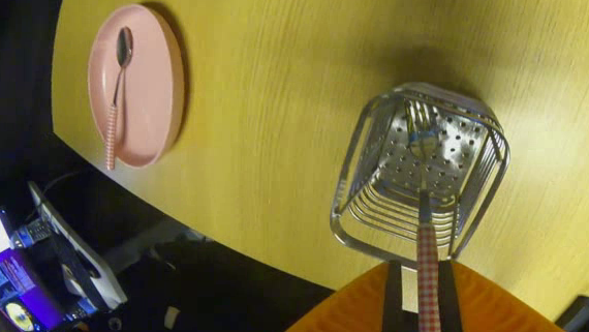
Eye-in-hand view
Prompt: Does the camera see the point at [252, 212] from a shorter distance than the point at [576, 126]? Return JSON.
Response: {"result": false}

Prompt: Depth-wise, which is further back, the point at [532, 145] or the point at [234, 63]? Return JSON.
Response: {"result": "point at [234, 63]"}

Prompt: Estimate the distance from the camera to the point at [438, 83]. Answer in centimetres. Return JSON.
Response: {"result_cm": 22.5}

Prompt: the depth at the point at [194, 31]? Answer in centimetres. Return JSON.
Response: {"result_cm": 33.1}

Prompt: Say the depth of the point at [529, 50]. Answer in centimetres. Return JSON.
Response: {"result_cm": 18.1}

